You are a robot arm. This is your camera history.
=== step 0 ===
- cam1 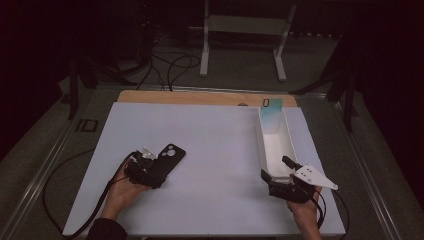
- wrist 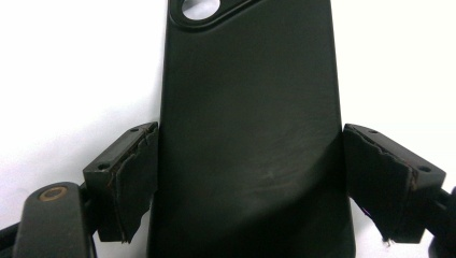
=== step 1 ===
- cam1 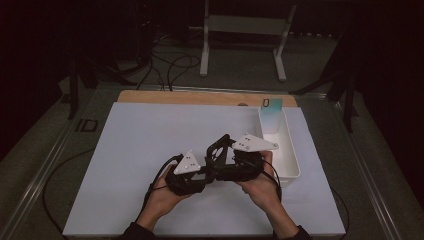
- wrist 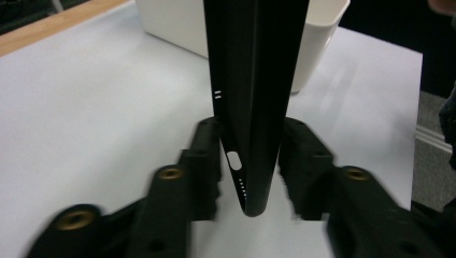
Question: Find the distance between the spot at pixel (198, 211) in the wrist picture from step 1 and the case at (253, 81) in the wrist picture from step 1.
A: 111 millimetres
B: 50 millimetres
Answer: B

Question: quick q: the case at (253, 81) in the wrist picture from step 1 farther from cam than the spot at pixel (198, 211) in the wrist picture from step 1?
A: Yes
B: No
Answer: B

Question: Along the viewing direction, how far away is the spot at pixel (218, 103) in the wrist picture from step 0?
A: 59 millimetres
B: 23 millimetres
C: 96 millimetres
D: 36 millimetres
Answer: C

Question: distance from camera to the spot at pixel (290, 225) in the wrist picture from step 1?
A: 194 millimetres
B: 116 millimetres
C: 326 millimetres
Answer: A

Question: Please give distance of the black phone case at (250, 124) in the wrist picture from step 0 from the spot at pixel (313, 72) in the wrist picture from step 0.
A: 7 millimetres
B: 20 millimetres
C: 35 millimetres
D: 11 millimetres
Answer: C

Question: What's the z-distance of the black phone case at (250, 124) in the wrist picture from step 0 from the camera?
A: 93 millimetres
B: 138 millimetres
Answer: A

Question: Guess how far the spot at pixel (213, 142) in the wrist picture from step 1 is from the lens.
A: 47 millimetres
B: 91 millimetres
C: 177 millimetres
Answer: B

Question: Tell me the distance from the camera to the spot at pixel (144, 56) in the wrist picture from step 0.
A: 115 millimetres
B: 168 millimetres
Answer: A

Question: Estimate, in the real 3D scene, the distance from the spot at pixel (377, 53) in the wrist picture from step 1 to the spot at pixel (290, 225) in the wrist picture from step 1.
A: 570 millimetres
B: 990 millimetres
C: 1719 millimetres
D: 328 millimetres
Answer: D

